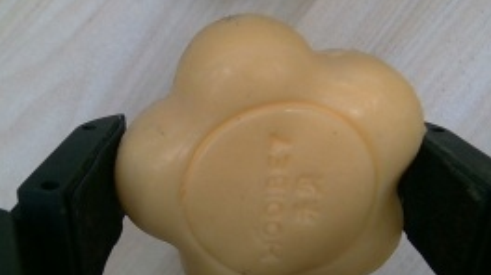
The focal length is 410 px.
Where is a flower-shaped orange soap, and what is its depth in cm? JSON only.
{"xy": [266, 155], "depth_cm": 7.5}
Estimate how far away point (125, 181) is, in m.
0.083
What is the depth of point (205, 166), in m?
0.076
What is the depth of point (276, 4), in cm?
16.3
